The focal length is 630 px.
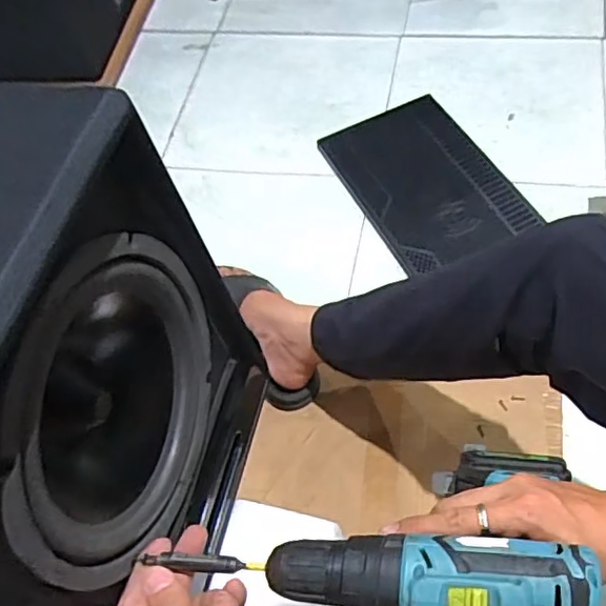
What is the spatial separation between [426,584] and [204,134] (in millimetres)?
1083

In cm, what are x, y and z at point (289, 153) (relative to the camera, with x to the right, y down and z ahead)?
(-1.7, -27.1, 123.3)

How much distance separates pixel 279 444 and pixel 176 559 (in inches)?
19.00

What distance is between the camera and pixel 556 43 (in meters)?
1.288

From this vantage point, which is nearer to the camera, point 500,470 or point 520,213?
point 500,470

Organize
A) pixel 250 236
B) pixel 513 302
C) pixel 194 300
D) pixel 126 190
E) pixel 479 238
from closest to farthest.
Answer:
pixel 126 190 → pixel 194 300 → pixel 513 302 → pixel 479 238 → pixel 250 236

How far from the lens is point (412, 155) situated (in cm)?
113.9

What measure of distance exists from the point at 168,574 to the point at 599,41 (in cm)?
132.0

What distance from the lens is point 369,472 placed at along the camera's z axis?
81.8cm

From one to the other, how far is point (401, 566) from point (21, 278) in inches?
9.62

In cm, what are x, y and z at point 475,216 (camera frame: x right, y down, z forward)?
(28.9, -14.0, 104.1)

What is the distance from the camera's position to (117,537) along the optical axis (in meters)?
0.387

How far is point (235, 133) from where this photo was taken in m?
1.265

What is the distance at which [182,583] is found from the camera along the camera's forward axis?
38.4 cm

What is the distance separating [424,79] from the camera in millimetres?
1302

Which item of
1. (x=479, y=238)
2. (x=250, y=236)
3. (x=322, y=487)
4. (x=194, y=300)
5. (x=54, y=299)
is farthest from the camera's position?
(x=250, y=236)

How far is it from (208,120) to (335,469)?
76.5 cm

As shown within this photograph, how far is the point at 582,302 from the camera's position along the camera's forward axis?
0.464 metres

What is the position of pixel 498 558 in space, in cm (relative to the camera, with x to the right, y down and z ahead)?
(11.2, 14.7, 33.2)

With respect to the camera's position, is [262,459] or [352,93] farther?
[352,93]

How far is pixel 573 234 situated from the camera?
0.484 m

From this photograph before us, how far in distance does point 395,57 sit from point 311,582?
121.1 centimetres

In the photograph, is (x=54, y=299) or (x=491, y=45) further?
(x=491, y=45)
